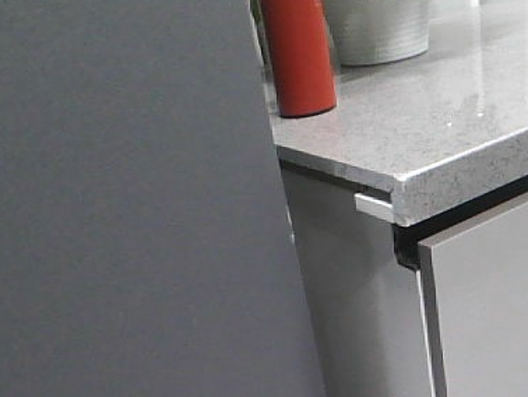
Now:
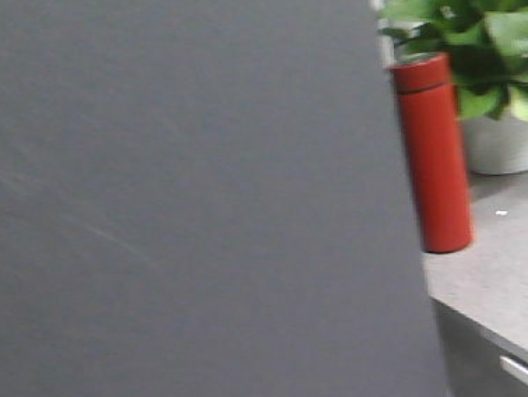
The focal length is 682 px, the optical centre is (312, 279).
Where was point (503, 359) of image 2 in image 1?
[357, 197]
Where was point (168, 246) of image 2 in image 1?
out of view
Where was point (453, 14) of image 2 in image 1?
out of view
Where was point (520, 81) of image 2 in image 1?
out of view
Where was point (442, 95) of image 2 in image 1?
out of view
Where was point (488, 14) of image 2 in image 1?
out of view
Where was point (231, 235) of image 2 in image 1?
out of view
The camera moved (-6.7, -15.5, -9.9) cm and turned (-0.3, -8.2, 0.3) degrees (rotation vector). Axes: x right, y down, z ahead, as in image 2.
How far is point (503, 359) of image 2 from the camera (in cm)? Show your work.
Same point in image 1: (357, 197)
Lens distortion: small
Corrected for the turn = (357, 197) rotated by (0.3, 8.2, -0.3) degrees = (456, 191)
Parallax in y = 191 - 359 = -168 px
Pixels from centre = 191 - 279 = -88 px
Depth = (focal length * move down - pixels from centre * move ahead) / parallax = (682 * (-15.5) - (-88) * (-9.9)) / (-168) = (-10571 - 871.2) / (-168) = -11442.2 / (-168) = 68.1 cm
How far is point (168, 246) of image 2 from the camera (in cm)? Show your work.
Same point in image 1: out of view, so can't triangulate
Depth ≈ 37.6 cm
